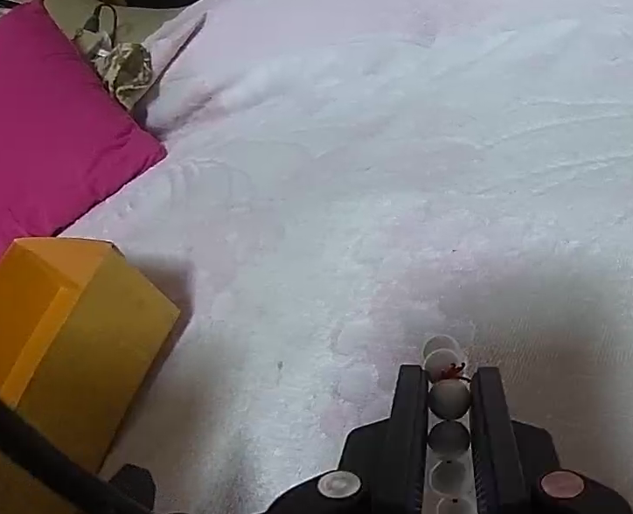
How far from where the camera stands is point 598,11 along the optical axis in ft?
1.204

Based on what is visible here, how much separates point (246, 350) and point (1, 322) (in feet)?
0.849

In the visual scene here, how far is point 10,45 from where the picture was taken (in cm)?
59.4

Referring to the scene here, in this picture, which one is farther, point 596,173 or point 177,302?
point 177,302

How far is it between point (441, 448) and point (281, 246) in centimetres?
22.1

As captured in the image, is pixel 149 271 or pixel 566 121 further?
pixel 149 271

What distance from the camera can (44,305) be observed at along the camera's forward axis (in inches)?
16.71

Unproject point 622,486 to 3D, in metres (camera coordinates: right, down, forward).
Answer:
(0.093, 0.075, 0.140)

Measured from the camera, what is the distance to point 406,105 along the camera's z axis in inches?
15.05

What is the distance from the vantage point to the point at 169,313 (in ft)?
1.005

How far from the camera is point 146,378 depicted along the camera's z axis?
304mm

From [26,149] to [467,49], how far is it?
482 millimetres

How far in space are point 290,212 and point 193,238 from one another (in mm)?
86

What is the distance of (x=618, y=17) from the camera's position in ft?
1.138

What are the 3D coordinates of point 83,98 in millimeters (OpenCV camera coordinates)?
(-290, -183, 588)

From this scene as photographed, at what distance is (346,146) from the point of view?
0.379 m

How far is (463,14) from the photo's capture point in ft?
1.528

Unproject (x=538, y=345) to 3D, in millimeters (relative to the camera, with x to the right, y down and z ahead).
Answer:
(84, 35, 192)

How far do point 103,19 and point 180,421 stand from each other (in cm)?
77.0

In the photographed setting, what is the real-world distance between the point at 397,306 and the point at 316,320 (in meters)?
0.044

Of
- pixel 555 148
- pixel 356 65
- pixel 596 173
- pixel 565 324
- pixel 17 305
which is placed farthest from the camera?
pixel 356 65

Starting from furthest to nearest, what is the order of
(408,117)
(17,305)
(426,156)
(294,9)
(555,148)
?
(294,9), (17,305), (408,117), (426,156), (555,148)

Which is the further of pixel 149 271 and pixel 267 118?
pixel 267 118
